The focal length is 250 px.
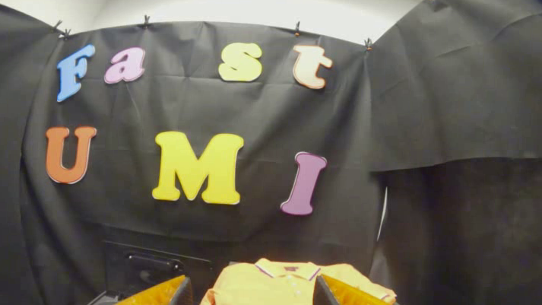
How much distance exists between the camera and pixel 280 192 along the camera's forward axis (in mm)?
979

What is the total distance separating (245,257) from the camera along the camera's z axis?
3.089ft

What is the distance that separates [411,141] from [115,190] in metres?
1.184

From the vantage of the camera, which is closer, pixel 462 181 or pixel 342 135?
pixel 462 181

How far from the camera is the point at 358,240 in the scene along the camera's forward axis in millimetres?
937

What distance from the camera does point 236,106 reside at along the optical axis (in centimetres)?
100.1

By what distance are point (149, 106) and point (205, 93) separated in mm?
250

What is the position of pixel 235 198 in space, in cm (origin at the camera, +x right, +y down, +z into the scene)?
(-14.1, 20.9, 94.6)

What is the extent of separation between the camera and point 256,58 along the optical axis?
3.462 feet

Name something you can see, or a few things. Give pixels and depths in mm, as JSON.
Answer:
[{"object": "yellow polo shirt", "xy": [271, 290], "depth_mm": 420}]

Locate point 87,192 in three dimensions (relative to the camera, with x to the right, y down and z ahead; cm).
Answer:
(-81.8, 17.1, 85.1)

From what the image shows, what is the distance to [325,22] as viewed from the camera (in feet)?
3.778

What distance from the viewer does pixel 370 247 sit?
923mm

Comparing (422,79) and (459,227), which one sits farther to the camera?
(422,79)

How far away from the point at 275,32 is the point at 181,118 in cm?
68.0

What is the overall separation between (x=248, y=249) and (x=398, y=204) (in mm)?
653

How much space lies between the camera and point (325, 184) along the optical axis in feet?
3.315

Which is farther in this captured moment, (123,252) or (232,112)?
(232,112)
